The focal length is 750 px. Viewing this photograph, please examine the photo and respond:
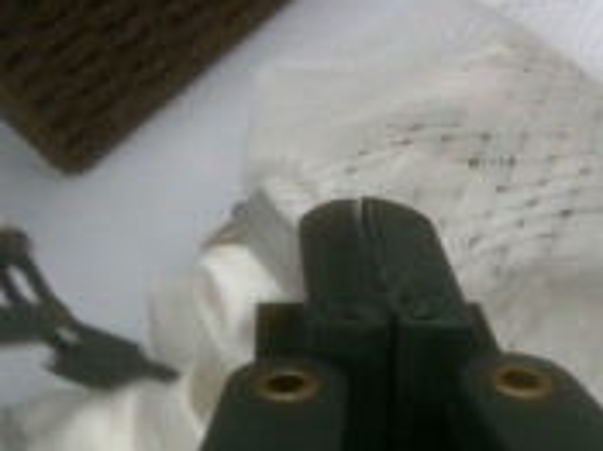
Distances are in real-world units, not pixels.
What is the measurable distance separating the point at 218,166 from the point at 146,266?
5.5 cm

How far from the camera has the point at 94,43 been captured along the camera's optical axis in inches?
12.20

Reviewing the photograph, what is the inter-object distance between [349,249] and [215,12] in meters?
0.272

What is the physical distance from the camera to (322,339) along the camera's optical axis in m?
0.080

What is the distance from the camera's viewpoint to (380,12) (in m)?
0.355

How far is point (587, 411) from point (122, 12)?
11.16 inches

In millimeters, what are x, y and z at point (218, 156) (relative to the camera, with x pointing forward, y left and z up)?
(330, 37, 31)

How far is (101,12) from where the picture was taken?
30.3 cm

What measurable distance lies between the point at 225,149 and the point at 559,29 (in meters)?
0.154

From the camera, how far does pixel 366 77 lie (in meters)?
0.324

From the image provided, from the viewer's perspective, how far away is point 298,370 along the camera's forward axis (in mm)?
74

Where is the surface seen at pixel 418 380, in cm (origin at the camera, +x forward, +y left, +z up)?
(7.9, -1.2, -1.6)

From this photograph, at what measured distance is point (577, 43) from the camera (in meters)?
0.316

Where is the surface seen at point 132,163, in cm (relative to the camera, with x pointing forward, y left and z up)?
(34.0, 7.7, 2.8)

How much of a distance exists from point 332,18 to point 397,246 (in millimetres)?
284

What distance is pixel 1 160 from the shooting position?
0.357 metres

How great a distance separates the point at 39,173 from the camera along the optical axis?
348 mm
